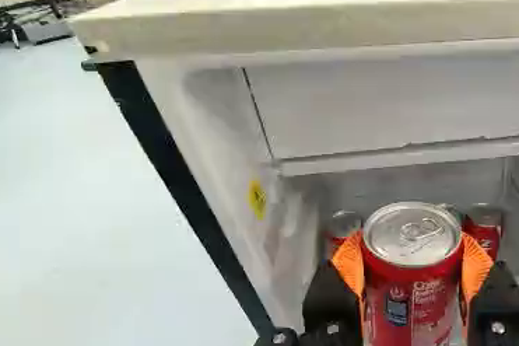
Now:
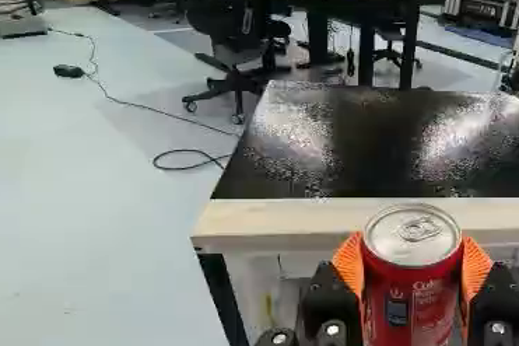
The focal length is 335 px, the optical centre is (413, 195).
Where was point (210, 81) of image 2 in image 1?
hidden
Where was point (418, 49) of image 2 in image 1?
hidden
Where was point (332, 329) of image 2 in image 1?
on the gripper
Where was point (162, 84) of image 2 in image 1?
hidden
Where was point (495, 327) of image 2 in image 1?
on the gripper
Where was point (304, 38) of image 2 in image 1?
hidden
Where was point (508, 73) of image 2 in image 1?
out of view
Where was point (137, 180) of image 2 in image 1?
hidden
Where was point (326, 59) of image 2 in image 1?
hidden
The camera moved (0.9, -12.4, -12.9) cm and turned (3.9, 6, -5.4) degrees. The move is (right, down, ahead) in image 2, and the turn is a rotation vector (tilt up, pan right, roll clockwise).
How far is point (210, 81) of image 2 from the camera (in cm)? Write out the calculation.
Match in image 1: hidden, so can't triangulate
Depth: about 232.8 cm
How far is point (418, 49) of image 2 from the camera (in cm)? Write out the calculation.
Match in image 1: hidden, so can't triangulate
Depth: about 431.0 cm
